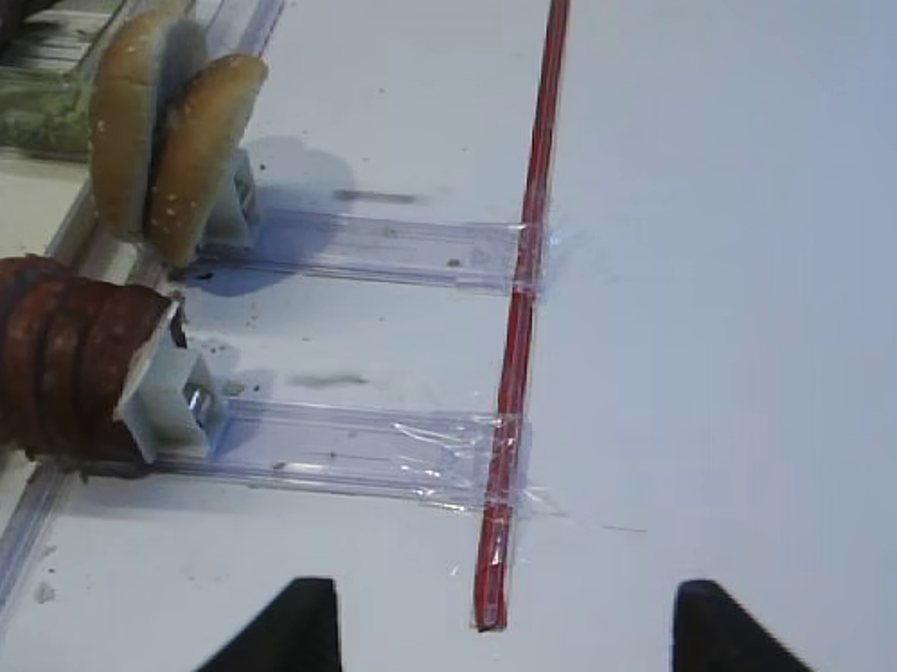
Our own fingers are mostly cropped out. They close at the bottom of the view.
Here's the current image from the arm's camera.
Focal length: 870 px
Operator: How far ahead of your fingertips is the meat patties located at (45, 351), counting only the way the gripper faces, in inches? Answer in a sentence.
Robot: Ignoring sideways offset, the meat patties located at (45, 351) is ahead of the fingertips along the tool axis by 6.9 inches.
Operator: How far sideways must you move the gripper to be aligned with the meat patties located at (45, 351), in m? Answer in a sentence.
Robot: Taken left-right from the claw, the meat patties located at (45, 351) is located 0.148 metres left.
